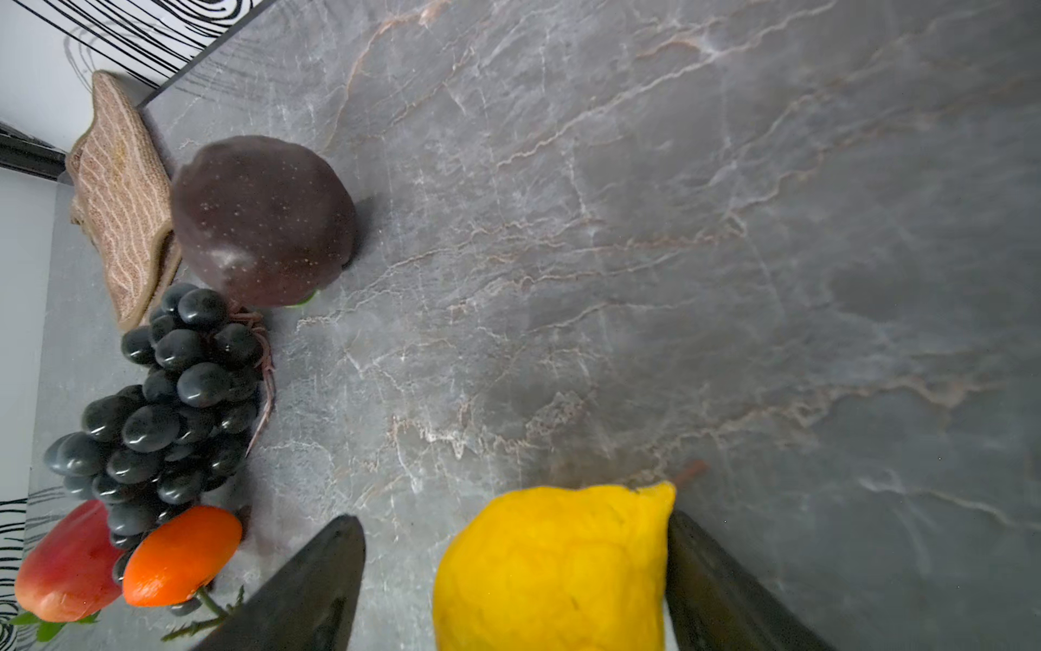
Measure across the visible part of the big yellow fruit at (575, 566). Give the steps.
True span ≈ 5.2 cm
Edge pixels: (439, 566), (665, 566)
Span in pixels = 665 − 439 = 226 px
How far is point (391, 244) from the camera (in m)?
0.156
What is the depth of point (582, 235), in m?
0.115
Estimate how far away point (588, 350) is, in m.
0.111
